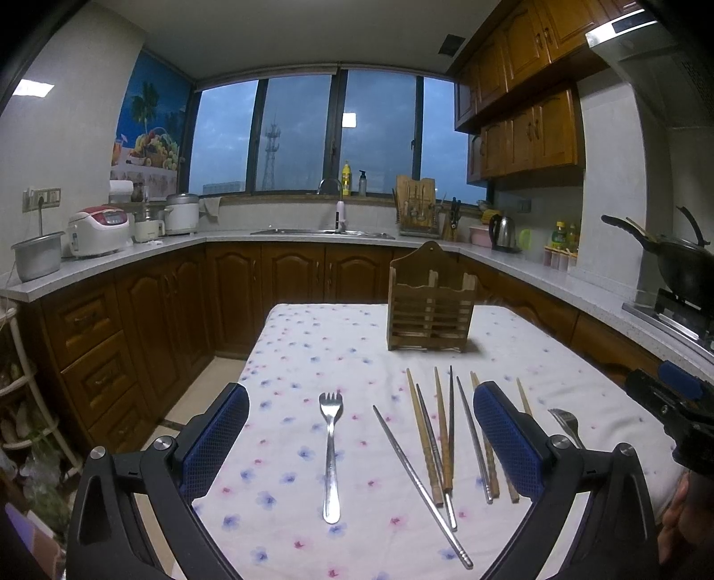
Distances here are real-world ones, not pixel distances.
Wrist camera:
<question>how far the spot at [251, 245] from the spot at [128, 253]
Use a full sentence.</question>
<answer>Going straight from the spot at [251, 245] to the spot at [128, 253] covers 66.9 centimeters.</answer>
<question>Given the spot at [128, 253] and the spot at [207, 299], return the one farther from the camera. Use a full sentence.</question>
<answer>Of the two, the spot at [128, 253] and the spot at [207, 299], the farther is the spot at [207, 299].</answer>
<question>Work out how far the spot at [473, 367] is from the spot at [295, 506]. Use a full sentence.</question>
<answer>Taking depth into account, the spot at [473, 367] and the spot at [295, 506] are 34.1 centimeters apart.</answer>
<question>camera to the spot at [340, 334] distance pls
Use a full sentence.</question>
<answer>From the viewpoint of this photo, the spot at [340, 334] is 52.0 centimeters away.</answer>
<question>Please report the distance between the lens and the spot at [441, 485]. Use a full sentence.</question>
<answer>The z-distance from the camera to the spot at [441, 485] is 21.0 centimeters.</answer>
